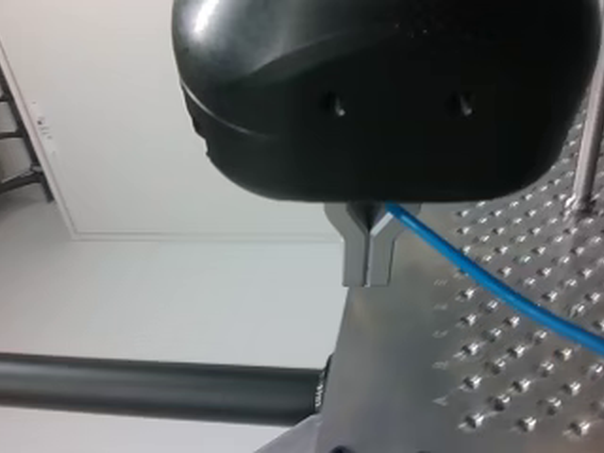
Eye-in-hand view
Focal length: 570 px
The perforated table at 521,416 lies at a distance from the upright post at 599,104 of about 0.18 metres.
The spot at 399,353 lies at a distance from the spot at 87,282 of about 1.43 metres.
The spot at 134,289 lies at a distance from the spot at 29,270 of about 0.36 metres.
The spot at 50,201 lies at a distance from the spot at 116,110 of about 0.66 metres.
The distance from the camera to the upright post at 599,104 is 0.31 metres.
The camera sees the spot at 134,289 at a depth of 1.50 metres.
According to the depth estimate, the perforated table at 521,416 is 0.23 metres from the camera.
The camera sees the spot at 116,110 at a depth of 1.48 metres.
